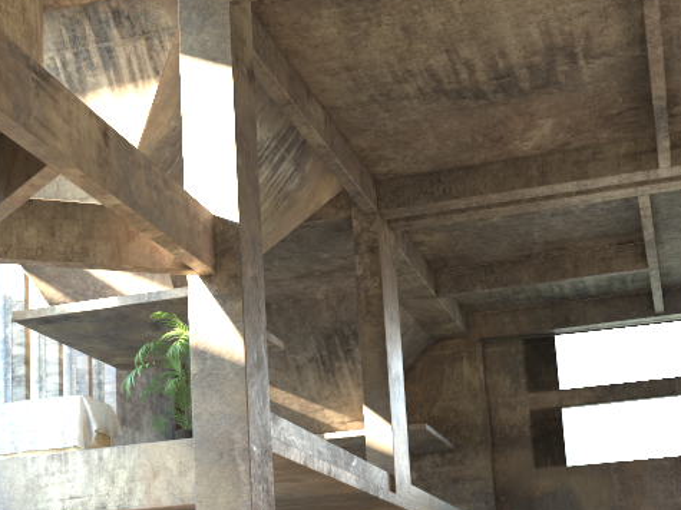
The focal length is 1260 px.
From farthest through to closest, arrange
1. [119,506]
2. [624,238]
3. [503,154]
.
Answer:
[624,238] → [503,154] → [119,506]

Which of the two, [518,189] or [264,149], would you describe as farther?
[518,189]

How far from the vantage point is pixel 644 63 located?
17662mm

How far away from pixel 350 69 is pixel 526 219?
285 inches

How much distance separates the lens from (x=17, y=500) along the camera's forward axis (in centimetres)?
1370

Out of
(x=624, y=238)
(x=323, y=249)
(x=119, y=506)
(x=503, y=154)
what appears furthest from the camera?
(x=624, y=238)

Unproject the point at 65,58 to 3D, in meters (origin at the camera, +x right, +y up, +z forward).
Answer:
(-3.32, 2.35, 15.56)

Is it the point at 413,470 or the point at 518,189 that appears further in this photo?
the point at 413,470

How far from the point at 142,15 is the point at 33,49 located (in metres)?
4.95

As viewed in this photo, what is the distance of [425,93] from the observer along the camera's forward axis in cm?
1815

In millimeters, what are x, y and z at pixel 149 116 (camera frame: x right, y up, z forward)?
(-2322, 1663, 15632)

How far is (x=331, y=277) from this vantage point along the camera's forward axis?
2434 centimetres

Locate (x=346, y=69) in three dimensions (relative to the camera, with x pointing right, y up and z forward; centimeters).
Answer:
(8, 246, 1729)

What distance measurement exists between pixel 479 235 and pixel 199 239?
39.0ft

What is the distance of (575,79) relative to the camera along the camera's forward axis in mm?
18012

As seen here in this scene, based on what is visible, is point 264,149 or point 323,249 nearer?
point 264,149

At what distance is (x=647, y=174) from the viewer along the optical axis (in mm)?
20111

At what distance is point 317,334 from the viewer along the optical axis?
26.0 m

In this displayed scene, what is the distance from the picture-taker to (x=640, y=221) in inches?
943

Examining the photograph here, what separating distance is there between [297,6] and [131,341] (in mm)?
5256

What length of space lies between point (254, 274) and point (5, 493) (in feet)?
12.1

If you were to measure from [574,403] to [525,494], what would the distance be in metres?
2.38

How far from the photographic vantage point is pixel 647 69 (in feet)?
58.5
